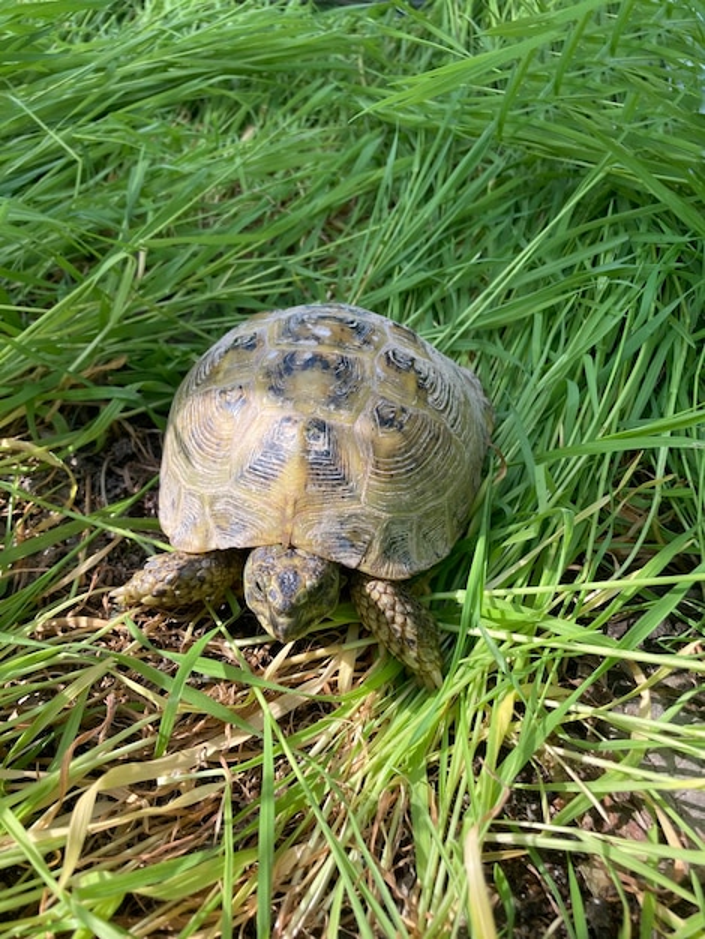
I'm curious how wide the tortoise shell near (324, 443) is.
roughly 0.130 meters
